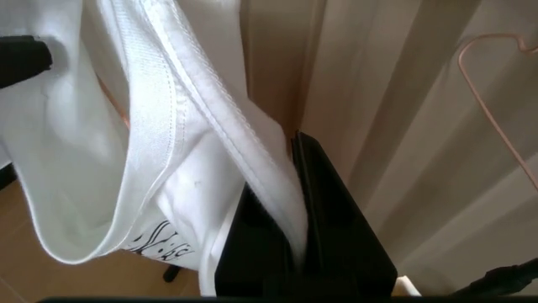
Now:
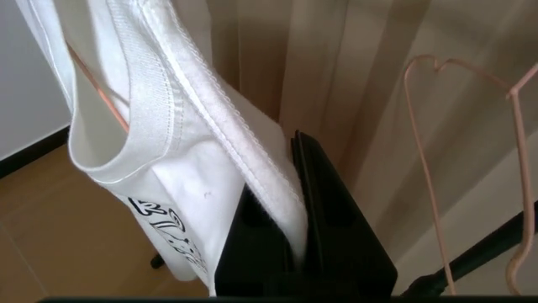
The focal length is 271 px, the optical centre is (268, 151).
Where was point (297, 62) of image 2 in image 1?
[322, 48]
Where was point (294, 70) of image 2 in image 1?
[318, 56]
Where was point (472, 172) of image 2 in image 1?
[513, 154]
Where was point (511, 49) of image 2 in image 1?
out of view
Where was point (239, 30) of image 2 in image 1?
[252, 15]
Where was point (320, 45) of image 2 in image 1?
[352, 29]
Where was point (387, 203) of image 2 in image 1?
[412, 186]
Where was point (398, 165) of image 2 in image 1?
[428, 149]
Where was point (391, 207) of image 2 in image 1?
[415, 190]
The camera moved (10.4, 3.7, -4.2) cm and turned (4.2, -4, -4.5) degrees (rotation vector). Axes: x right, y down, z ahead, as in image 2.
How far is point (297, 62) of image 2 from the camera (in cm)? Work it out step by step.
Match in image 1: (322, 48)
Lens distortion: small
Corrected for the turn = (322, 48) rotated by (-4.2, 4, 4.5) degrees = (348, 74)
Shift in x = 348 - 297 = 51 px
Pixels from centre = 348 - 268 = 80 px
Depth = (focal length * move right - pixels from centre * move ahead) / shift = (271 * 10.4 - 80 * (-4.2)) / 51 = (2818.4 - (-336)) / 51 = 3154.4 / 51 = 61.9 cm
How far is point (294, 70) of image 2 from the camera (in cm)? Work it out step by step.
Match in image 1: (318, 56)
Lens distortion: small
Corrected for the turn = (318, 56) rotated by (-4.2, 4, 4.5) degrees = (343, 81)
Shift in x = 343 - 294 = 49 px
Pixels from centre = 343 - 268 = 75 px
Depth = (focal length * move right - pixels from centre * move ahead) / shift = (271 * 10.4 - 75 * (-4.2)) / 49 = (2818.4 - (-315)) / 49 = 3133.4 / 49 = 63.9 cm
